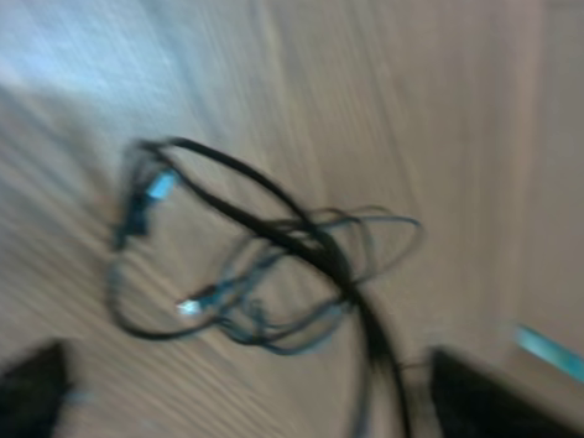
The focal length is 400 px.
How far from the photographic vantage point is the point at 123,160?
0.838 ft

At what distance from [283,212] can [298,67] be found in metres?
0.122

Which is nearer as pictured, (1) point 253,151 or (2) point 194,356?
(1) point 253,151

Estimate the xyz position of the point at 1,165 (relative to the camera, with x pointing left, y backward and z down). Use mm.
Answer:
(165, -213, -31)

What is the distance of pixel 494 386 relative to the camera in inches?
3.14

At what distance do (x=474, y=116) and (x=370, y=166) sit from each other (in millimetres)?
174

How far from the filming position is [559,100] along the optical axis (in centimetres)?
56.5

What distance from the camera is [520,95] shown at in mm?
546

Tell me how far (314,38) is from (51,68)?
0.629 feet

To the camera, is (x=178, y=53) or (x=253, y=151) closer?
(x=178, y=53)

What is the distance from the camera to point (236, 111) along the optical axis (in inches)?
11.66

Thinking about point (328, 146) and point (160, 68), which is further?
point (328, 146)

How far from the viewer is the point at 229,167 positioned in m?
0.310

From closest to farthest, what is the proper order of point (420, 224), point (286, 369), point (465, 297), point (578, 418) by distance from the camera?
point (286, 369) < point (420, 224) < point (465, 297) < point (578, 418)

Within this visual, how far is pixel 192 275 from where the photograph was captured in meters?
0.325

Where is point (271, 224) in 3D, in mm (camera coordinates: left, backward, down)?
(19, -358, 5)

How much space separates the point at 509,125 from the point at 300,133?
0.357 meters

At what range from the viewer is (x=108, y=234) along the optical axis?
26.7cm

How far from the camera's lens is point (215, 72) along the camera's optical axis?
274 mm

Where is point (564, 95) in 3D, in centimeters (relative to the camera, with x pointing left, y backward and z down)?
(-35.3, -55.6, -16.0)

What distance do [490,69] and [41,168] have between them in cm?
47.5

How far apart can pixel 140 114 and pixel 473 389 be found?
23.8 centimetres

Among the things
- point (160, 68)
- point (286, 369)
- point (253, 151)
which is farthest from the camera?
point (286, 369)
